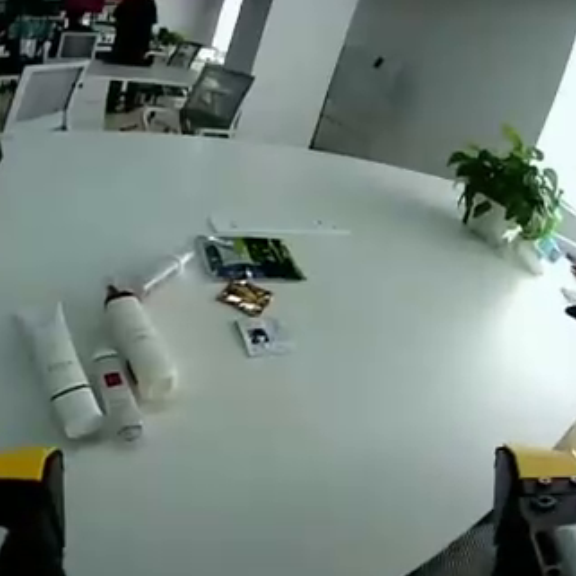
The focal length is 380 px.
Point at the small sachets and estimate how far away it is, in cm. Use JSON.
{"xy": [248, 300], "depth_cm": 51.0}
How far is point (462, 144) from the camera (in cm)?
258.1
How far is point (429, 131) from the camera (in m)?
2.82
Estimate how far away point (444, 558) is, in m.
0.28
